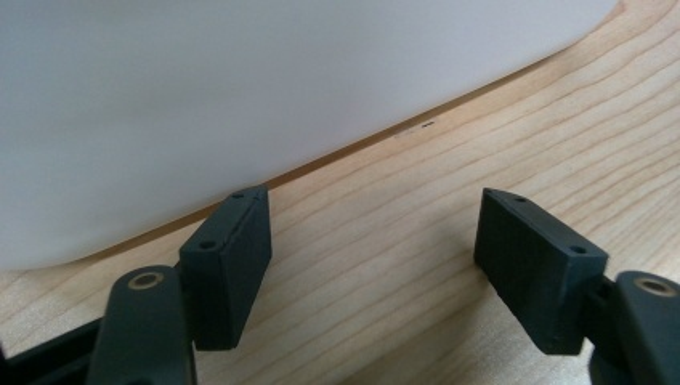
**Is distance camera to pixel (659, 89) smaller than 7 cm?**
no

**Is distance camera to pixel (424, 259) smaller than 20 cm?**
yes

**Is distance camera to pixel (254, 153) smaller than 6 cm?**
no

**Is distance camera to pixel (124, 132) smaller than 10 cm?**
yes

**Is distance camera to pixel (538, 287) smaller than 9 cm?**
yes

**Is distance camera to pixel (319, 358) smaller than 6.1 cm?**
no

